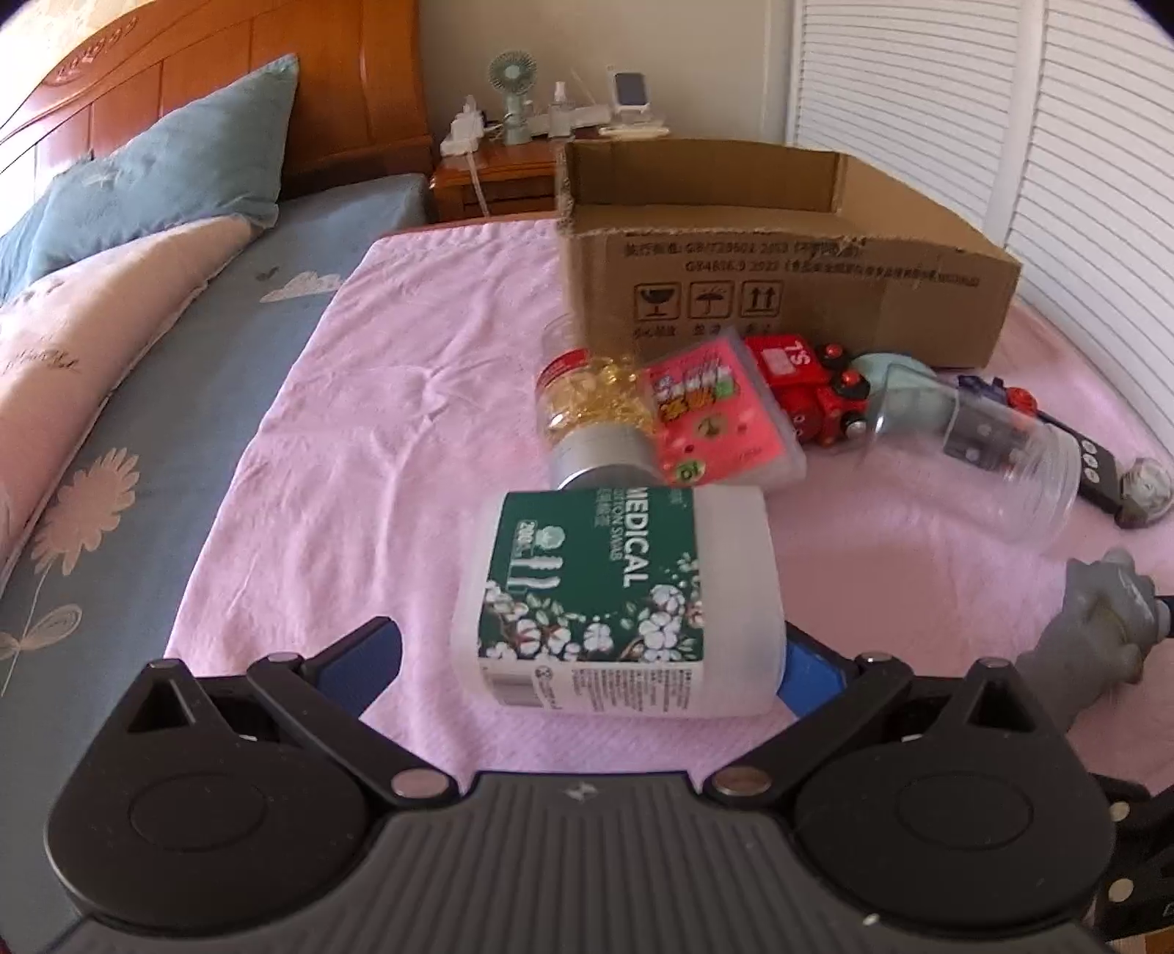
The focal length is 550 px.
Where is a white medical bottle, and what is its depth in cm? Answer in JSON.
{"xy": [625, 601], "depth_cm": 13.2}
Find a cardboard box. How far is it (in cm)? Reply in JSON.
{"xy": [687, 240], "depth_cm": 20.5}
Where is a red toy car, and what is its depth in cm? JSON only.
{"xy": [817, 389], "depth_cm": 21.5}
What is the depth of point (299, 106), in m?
0.795
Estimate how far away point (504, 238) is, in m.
0.403
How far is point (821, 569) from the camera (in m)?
0.182
